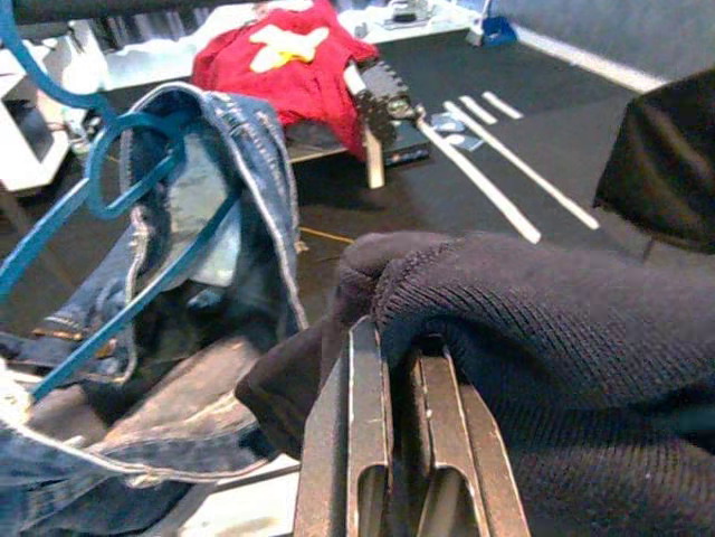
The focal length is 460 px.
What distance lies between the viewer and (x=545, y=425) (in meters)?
0.09

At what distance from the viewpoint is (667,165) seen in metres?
0.51

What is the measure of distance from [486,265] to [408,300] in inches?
0.63

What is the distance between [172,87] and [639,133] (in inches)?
19.20

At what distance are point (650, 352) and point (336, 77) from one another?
4.382 feet

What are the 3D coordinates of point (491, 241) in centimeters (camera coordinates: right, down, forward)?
(2.5, -0.5, 9.1)

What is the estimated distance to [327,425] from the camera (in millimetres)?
70

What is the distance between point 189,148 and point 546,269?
0.27 m

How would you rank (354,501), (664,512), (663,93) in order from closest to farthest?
(354,501) < (664,512) < (663,93)

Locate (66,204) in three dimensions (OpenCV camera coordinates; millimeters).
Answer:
(-157, -34, 241)

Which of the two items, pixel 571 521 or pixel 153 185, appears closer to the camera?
pixel 571 521

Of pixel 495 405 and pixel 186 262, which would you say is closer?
pixel 495 405

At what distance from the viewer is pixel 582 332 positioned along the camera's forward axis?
0.244 ft

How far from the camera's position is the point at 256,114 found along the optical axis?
303 millimetres

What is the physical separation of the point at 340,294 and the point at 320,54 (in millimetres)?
1379

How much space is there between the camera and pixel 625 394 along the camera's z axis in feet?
0.25

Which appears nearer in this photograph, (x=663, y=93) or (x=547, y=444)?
(x=547, y=444)

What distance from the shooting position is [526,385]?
8.5cm

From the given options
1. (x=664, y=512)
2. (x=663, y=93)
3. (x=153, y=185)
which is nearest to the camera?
(x=664, y=512)

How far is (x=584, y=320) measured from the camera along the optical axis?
0.07 metres

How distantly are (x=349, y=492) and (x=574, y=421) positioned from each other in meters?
0.05

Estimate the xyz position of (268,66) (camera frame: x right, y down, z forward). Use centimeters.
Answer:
(-28.1, -60.4, 136.8)

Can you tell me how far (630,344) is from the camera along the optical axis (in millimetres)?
73
